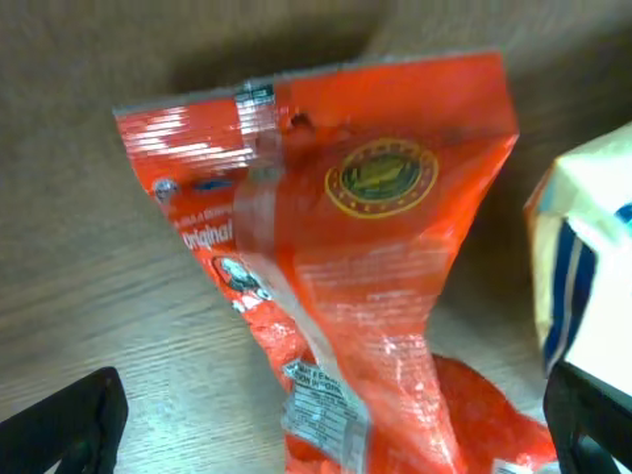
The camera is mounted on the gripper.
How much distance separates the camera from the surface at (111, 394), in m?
Approximately 0.095 meters
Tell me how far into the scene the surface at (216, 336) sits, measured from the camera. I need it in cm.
Approximately 17.9 centimeters
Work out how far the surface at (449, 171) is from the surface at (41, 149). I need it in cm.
Approximately 14.1 centimeters
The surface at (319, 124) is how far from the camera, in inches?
Approximately 4.8 inches
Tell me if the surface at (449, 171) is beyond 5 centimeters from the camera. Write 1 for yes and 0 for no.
1
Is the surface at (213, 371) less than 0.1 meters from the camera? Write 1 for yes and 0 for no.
0
